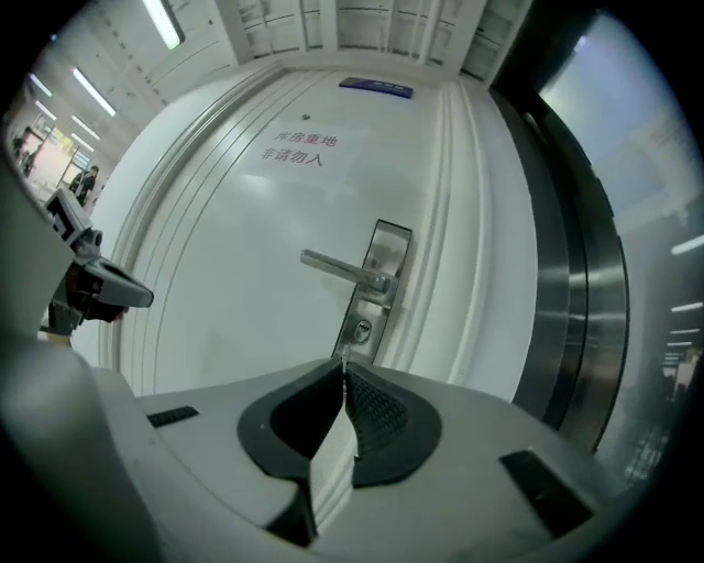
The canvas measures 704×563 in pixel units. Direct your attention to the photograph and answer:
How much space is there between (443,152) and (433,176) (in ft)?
0.292

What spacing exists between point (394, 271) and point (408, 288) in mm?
41

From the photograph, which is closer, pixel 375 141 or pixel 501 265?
pixel 501 265

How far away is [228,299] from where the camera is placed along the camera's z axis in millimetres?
288

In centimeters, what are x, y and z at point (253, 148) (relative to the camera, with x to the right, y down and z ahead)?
(-27.6, -37.7, 36.1)

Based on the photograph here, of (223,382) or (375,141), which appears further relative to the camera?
(375,141)

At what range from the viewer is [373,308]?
281 millimetres

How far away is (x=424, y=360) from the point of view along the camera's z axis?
0.756 ft

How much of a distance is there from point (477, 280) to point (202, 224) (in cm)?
59.6

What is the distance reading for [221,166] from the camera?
0.352 meters

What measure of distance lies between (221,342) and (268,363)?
112mm

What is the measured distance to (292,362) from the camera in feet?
0.885

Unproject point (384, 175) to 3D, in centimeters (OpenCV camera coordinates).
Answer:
(7.8, -24.0, 33.8)

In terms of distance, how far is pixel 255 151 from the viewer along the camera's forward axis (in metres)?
0.359

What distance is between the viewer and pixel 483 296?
9.09 inches

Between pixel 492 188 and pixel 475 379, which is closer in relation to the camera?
pixel 475 379

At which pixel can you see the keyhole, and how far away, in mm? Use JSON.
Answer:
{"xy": [360, 328], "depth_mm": 275}

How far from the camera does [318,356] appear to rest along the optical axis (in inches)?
10.67
